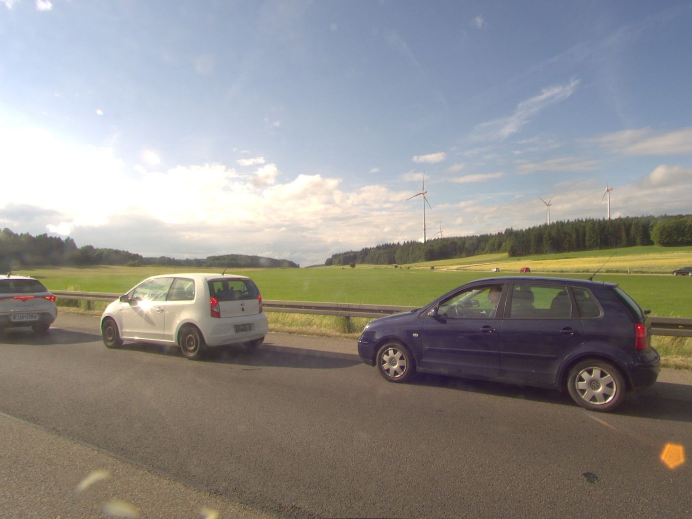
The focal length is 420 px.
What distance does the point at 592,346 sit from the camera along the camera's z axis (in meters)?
4.50

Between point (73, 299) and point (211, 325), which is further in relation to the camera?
point (73, 299)

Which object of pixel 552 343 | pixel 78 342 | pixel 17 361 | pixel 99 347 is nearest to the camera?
pixel 552 343

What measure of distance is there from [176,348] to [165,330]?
0.92 m

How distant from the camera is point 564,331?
15.1ft

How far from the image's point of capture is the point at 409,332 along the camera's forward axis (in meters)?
5.61

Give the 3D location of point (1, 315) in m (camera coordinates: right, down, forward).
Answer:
(-7.81, 1.22, 9.93)

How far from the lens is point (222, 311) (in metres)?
7.58

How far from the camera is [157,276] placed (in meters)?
8.29

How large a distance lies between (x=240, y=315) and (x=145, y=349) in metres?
2.22

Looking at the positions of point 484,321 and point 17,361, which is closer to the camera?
point 484,321

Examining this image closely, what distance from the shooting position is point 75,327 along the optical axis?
1206 cm

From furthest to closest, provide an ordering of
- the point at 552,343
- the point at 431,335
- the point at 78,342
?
the point at 78,342
the point at 431,335
the point at 552,343

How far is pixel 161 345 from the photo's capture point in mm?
8915

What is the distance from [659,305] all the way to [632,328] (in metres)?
33.8

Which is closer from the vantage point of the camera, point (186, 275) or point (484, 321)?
point (484, 321)

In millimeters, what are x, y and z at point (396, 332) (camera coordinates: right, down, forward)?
(697, 957, 5748)

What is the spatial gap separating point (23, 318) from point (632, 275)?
90935mm

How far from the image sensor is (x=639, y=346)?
4.35 m

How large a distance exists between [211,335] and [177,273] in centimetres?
151

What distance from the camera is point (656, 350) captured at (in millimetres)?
4853

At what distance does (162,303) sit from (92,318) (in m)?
8.12

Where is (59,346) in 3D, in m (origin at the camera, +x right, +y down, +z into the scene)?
(-5.71, 1.68, 8.70)
